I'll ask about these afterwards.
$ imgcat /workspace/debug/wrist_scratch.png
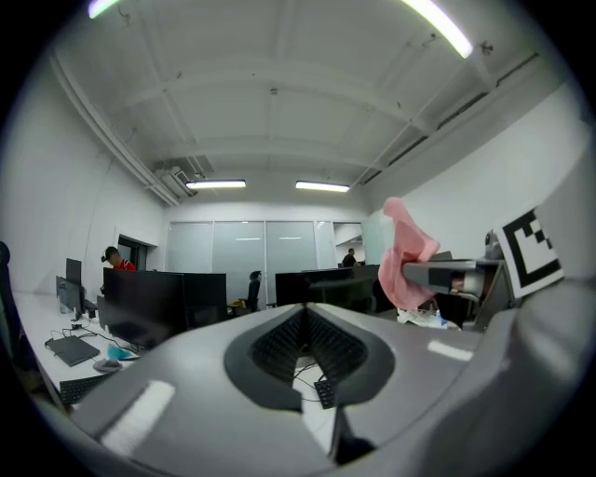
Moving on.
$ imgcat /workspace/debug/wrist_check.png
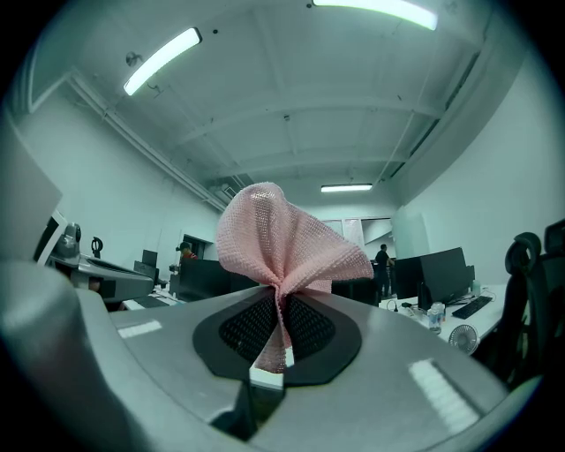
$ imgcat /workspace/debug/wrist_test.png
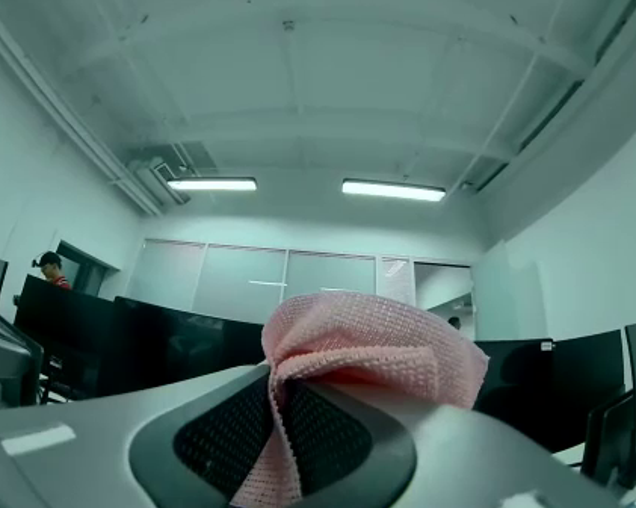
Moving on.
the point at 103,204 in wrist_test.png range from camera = 2.34 m.
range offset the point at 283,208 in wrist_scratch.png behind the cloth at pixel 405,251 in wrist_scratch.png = 3.16 m.
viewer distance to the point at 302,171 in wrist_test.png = 3.47 m.
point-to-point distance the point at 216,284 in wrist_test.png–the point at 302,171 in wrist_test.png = 2.15 m.
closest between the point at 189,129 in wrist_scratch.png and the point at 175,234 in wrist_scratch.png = The point at 189,129 in wrist_scratch.png.
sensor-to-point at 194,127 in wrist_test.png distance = 2.46 m.
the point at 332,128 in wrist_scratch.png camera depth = 2.19 m.
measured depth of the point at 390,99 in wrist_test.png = 2.23 m.
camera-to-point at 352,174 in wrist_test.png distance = 3.46 m.
